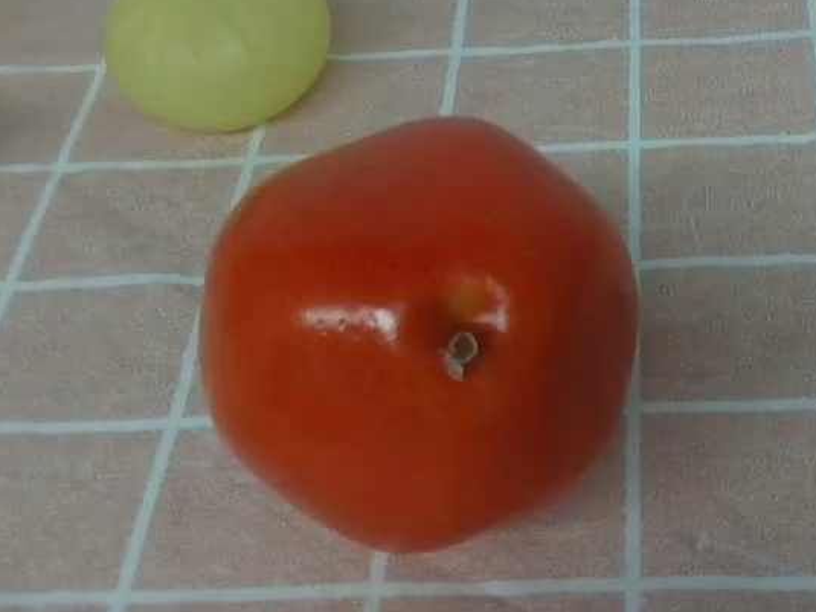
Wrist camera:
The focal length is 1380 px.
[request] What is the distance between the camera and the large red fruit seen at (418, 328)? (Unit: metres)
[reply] 0.217 m
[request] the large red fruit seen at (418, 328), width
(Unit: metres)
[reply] 0.077 m
